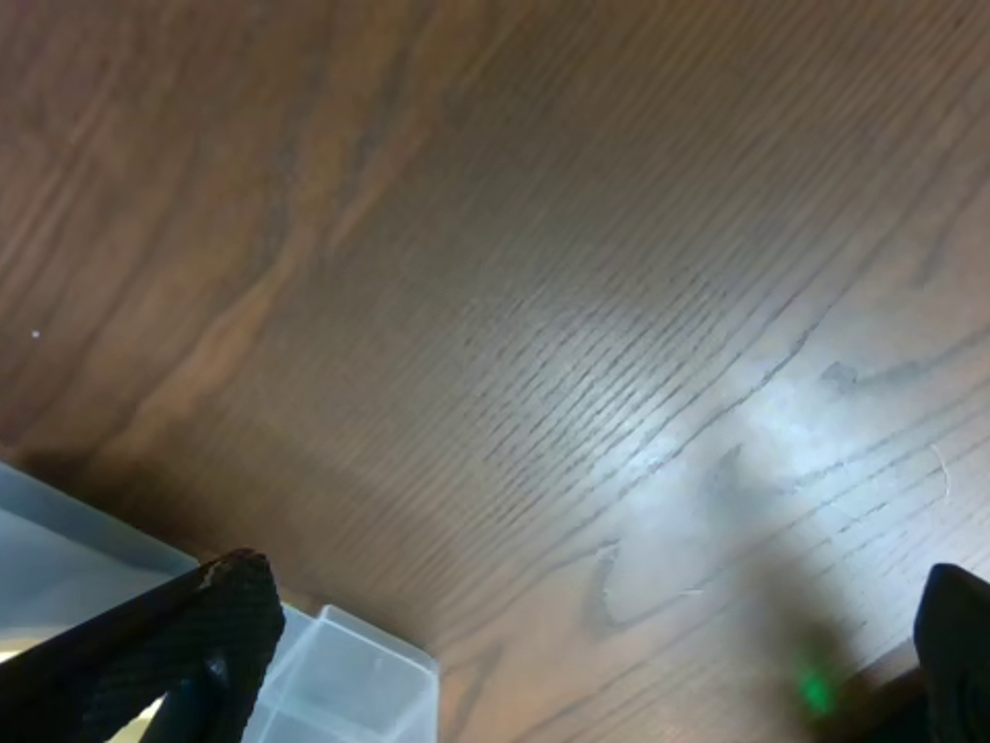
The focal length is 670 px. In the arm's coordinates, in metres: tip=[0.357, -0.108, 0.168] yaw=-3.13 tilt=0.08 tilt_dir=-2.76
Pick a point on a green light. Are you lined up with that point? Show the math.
Green light: at (817, 692)
Where the gripper would land: (557, 281)
Gap right in the image: about 0.139 m
Gap up in the image: about -0.235 m
Image right, in the arm's axes = (cos(yaw), sin(yaw)) = (cos(-3.13), sin(-3.13)) = (-1.000, -0.012)
Image up, in the arm's axes = (-sin(yaw), cos(yaw)) = (0.012, -1.000)
Move = gap right * image right + gap up * image up = 0.139 * (-1.000, -0.012) + (-0.235) * (0.012, -1.000) = (-0.142, 0.233) m
Target = tip + move = (0.357, -0.108) + (-0.142, 0.233) = (0.215, 0.125) m
Length of the move = sqrt((-0.142)^2 + 0.233^2) = 0.273 m
Lined up (within 0.02 m)? 0.273 >= 0.02, so no
